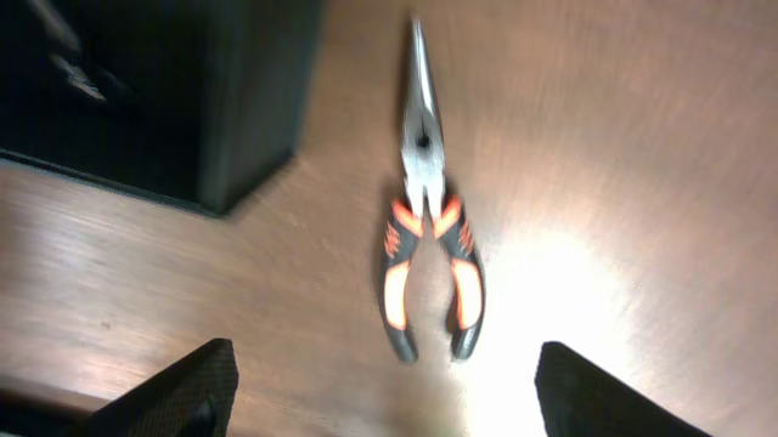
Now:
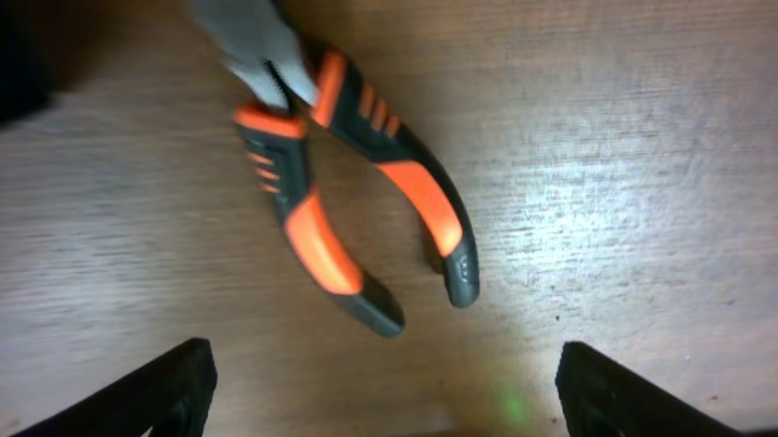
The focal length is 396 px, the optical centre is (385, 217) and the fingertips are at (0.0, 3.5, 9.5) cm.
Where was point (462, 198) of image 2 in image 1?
[486, 299]
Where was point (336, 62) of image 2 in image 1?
[456, 203]
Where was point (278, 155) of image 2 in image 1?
[403, 239]
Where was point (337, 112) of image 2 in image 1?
[445, 233]
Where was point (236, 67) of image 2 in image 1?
[407, 181]
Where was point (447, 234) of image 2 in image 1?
[470, 316]
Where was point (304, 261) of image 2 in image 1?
[384, 300]
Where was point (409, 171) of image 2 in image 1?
[466, 271]
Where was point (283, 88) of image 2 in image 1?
[424, 206]
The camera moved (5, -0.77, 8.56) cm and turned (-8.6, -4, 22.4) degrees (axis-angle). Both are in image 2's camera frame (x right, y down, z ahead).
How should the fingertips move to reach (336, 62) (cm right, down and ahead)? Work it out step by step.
Match in image 1: (456, 203)
Lens distortion: small
Without the rotation = (456, 203) rotated by (8.6, 4, -22.4) degrees = (463, 111)
Disparity in x = 463 - 336 = 127 px
Pixels from centre = 463 - 385 = 78 px
Depth = (focal length · move right - pixels from centre · move ahead) / disparity = (396 · 5 - 78 · 8.56) / 127 = (1980 - 667.68) / 127 = 1312.32 / 127 = 10.3 cm
Right of the camera = (x - centre x) · depth / focal length = (336 - 385) · 10.3 / 396 = -1.3 cm
Down from the camera = (y - centre y) · depth / focal length = (62 - 217) · 10.3 / 396 = -4.0 cm
From the fingertips = (right, down, depth) - fingertips = (-1.3, -4.0, 10.3) - (0.0, 3.5, 9.5) = (-1.3, -7.5, 0.8) cm
Would the fingertips close on that exact spot? no
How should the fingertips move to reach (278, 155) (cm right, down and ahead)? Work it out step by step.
Match in image 1: (403, 239)
Lens distortion: small
Without the rotation = (403, 239) rotated by (8.6, 4, -22.4) degrees = (426, 167)
Disparity in x = 426 - 278 = 148 px
Pixels from centre = 426 - 385 = 41 px
Depth = (focal length · move right - pixels from centre · move ahead) / disparity = (396 · 5 - 41 · 8.56) / 148 = (1980 - 350.96) / 148 = 1629.04 / 148 = 11.0 cm
Right of the camera = (x - centre x) · depth / focal length = (278 - 385) · 11.0 / 396 = -3.0 cm
Down from the camera = (y - centre y) · depth / focal length = (155 - 217) · 11.0 / 396 = -1.7 cm
From the fingertips = (right, down, depth) - fingertips = (-3.0, -1.7, 11.0) - (0.0, 3.5, 9.5) = (-3.0, -5.2, 1.5) cm
Would the fingertips close on that exact spot? no
